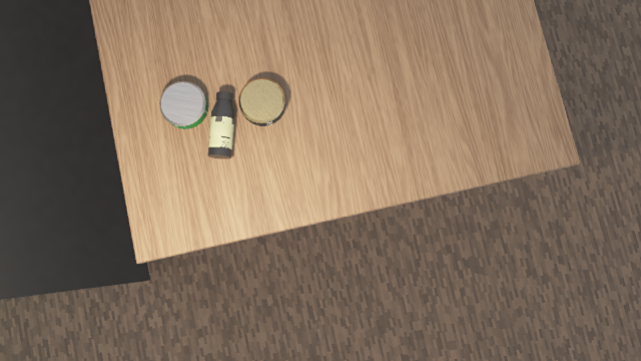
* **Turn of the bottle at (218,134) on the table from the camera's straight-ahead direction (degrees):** 8
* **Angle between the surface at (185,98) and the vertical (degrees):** 90
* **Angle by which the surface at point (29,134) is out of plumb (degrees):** 0
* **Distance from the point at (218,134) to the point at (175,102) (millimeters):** 103
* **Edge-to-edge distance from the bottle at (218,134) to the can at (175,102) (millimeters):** 11
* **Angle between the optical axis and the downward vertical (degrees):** 8
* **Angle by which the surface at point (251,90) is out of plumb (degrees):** 89
